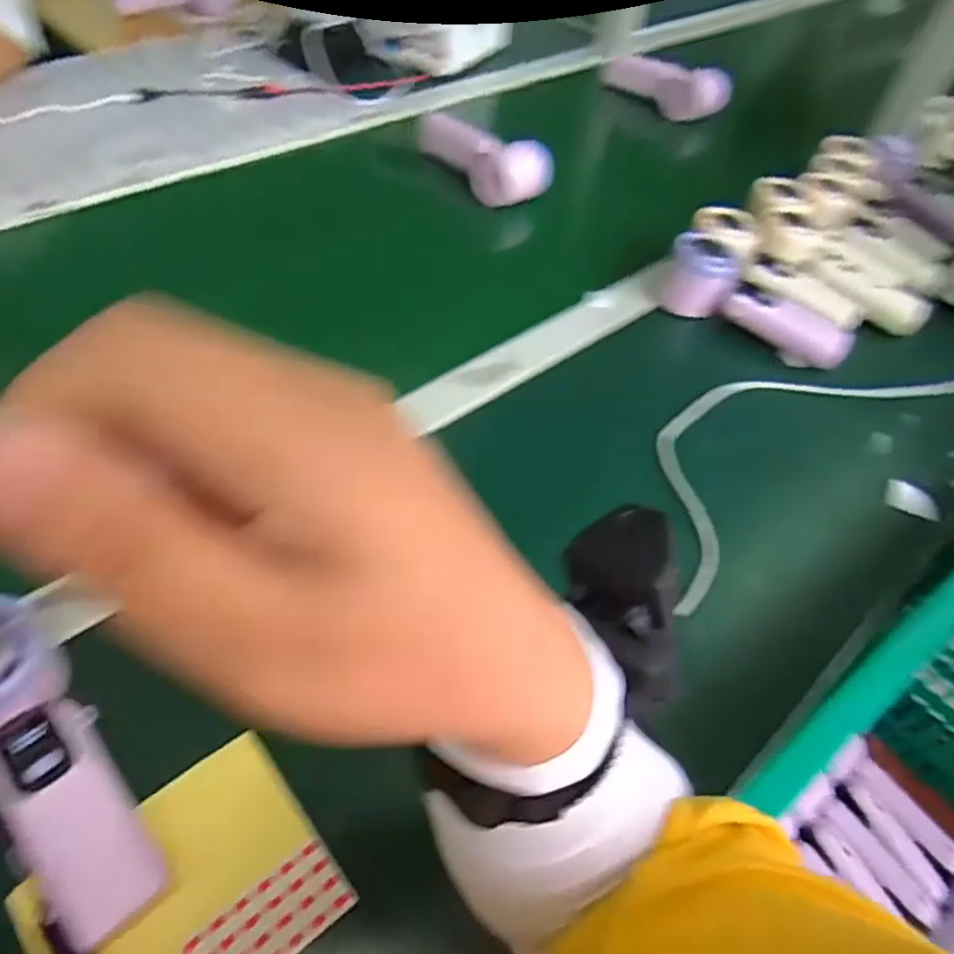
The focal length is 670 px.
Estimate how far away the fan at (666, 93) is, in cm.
92.5
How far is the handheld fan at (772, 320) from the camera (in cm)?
60.0
